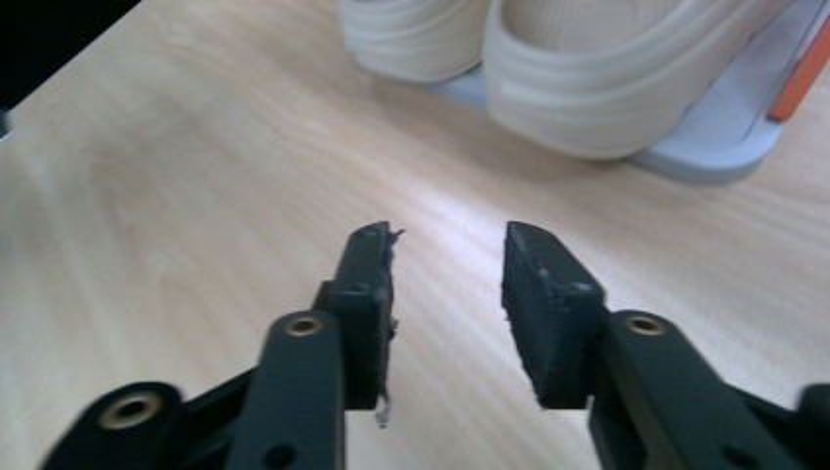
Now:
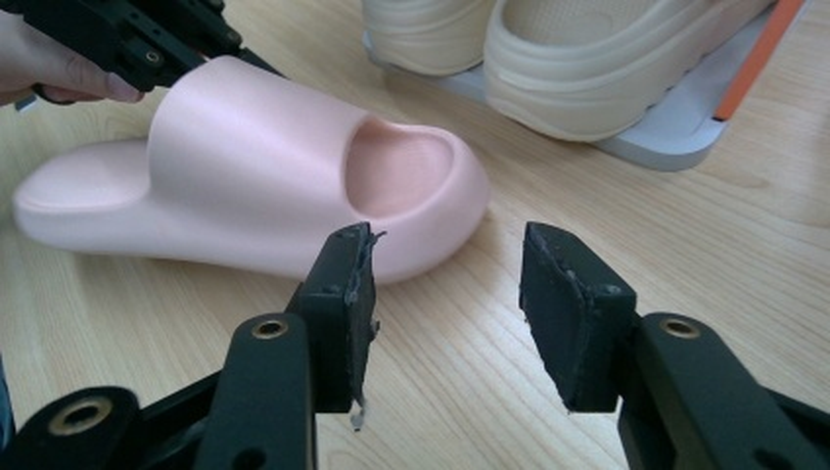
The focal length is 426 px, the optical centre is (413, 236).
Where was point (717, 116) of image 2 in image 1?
[773, 115]
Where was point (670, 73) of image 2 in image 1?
[712, 68]
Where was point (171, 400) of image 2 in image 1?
on the gripper
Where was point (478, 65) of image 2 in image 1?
[479, 66]
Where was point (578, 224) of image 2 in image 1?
[606, 257]
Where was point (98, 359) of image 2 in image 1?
hidden
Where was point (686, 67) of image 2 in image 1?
[730, 56]
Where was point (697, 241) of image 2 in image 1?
[755, 276]
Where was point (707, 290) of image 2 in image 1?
[773, 340]
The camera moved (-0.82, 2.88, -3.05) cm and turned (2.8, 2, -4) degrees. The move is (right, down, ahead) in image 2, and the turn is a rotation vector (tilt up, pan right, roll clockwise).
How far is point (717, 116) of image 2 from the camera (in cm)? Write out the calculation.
Match in image 1: (773, 115)
Lens distortion: small
Corrected for the turn = (773, 115) rotated by (-2.8, -2, 4) degrees = (751, 164)
Shift in y = 164 - 116 = 48 px
Pixels from centre = 164 - 236 = -72 px
Depth = (focal length * move down - pixels from centre * move ahead) / shift = (426 * 2.88 - (-72) * (-3.05)) / 48 = (1226.88 - 219.6) / 48 = 1007.28 / 48 = 21.0 cm
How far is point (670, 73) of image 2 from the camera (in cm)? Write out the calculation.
Match in image 1: (712, 68)
Lens distortion: small
Corrected for the turn = (712, 68) rotated by (-2.8, -2, 4) degrees = (695, 115)
Shift in y = 115 - 73 = 42 px
Pixels from centre = 115 - 236 = -121 px
Depth = (focal length * move down - pixels from centre * move ahead) / shift = (426 * 2.88 - (-121) * (-3.05)) / 42 = (1226.88 - 369.05) / 42 = 857.83 / 42 = 20.4 cm
